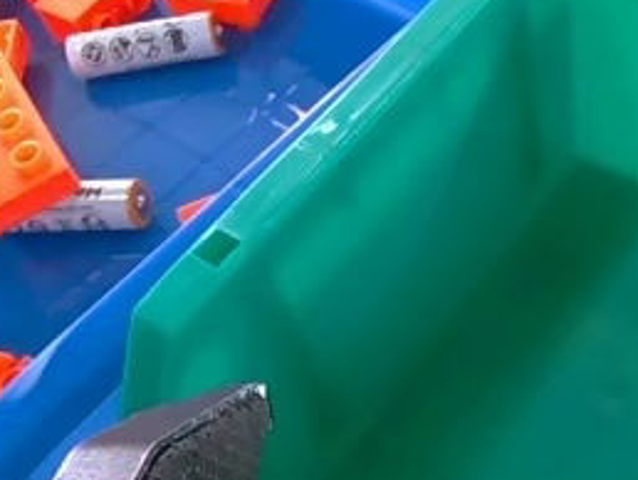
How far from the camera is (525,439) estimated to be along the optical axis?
0.214 m

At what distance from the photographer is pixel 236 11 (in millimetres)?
316

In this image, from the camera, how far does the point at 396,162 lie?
8.02 inches

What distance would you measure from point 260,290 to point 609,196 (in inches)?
4.40

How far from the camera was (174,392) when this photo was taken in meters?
0.174

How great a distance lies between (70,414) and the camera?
186 millimetres

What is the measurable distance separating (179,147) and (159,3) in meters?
0.067

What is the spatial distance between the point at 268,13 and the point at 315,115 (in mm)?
138

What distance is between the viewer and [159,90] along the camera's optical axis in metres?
0.315

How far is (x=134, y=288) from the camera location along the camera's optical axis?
0.194m

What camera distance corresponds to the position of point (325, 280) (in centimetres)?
19.7

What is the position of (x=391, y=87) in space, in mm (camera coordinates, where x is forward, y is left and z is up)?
(198, -15, 30)

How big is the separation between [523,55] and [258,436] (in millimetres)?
147

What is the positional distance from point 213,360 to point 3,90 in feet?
0.505

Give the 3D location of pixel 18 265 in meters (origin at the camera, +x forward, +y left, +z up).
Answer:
(0.280, 0.080, -0.008)

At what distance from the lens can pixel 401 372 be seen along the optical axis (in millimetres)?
230

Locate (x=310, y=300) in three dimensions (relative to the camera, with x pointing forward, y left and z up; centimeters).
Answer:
(19.5, 0.1, -1.2)

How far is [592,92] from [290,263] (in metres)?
0.100
